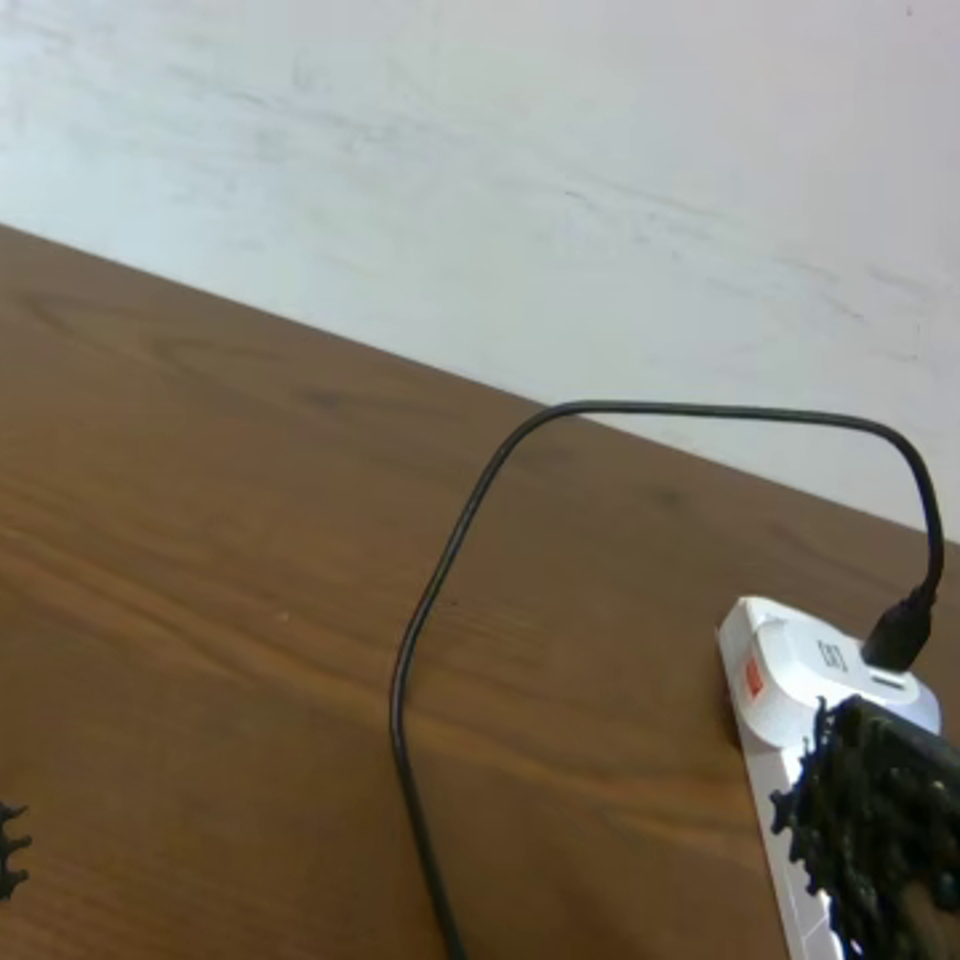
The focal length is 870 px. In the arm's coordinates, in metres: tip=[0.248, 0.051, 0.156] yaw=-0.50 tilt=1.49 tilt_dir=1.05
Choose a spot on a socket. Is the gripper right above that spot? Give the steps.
Socket: at (798, 670)
Going straight down, the gripper lands: below the picture
Gap right in the picture ~ 0.191 m
Gap up in the picture ~ 0.184 m
Picture right, in the arm's axes = (cos(yaw), sin(yaw)) = (cos(-0.50), sin(-0.50)) = (0.878, -0.479)
Picture up, in the arm's axes = (-sin(yaw), cos(yaw)) = (0.479, 0.878)
Move = gap right * picture right + gap up * picture up = 0.191 * (0.878, -0.479) + 0.184 * (0.479, 0.878) = (0.256, 0.070) m
Target = tip + move = (0.248, 0.051) + (0.256, 0.070) = (0.504, 0.121) m
Length of the move = sqrt(0.256**2 + 0.070**2) = 0.265 m
Lined up (within 0.02 m)? 0.265 >= 0.02, so no
